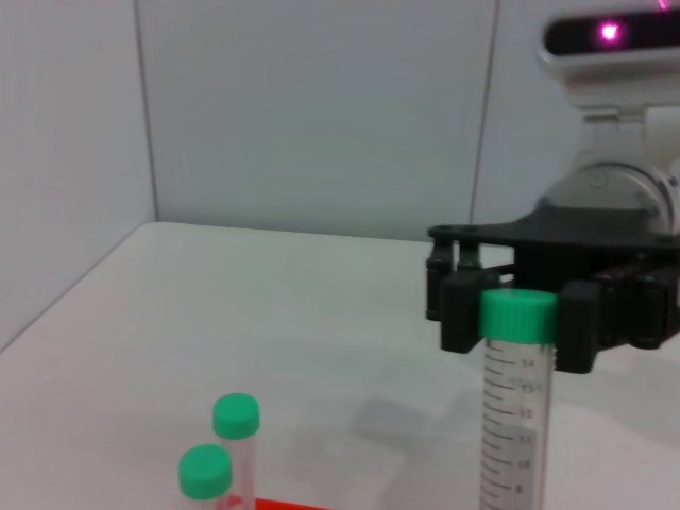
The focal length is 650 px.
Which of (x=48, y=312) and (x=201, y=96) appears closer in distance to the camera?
(x=48, y=312)

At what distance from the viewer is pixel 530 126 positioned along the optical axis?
0.679 meters

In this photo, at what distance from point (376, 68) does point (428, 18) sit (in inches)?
2.71

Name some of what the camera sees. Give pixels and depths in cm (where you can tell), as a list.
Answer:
- tube (515, 425)
- table (287, 308): 59.5 cm

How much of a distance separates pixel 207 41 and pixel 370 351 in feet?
1.189

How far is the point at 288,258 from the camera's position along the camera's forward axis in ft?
2.265

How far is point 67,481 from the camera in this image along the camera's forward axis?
1.290ft

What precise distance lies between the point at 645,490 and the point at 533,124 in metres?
0.388

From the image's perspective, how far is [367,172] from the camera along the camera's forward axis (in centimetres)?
71.8

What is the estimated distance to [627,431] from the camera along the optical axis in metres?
0.469

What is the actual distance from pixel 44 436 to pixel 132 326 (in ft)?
0.454

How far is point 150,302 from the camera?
590mm

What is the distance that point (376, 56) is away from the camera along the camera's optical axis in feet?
2.166

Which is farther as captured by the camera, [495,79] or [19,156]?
[495,79]

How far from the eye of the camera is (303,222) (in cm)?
75.4

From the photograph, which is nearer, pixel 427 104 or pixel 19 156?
pixel 19 156

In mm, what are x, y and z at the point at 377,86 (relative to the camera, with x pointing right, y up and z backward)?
(47, 178, -674)

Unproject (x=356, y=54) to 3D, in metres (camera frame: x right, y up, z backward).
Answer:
(0.024, 0.207, -0.661)
